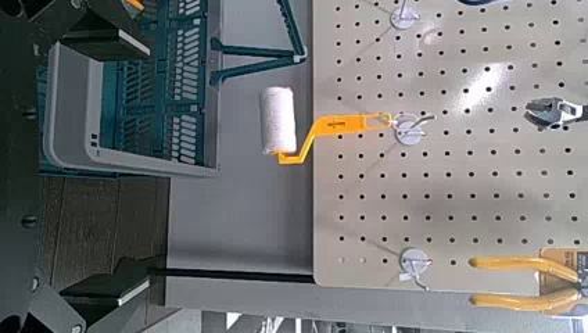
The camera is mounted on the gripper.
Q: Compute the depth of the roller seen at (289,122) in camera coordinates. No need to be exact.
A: 37 cm or so.
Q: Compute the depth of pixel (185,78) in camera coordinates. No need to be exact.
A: 39 cm or so.
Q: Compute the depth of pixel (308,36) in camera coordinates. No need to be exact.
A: 50 cm or so.
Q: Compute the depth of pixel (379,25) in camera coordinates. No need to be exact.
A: 45 cm or so.
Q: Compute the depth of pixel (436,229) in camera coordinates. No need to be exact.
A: 40 cm or so.
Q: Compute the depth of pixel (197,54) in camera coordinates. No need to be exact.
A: 39 cm or so.
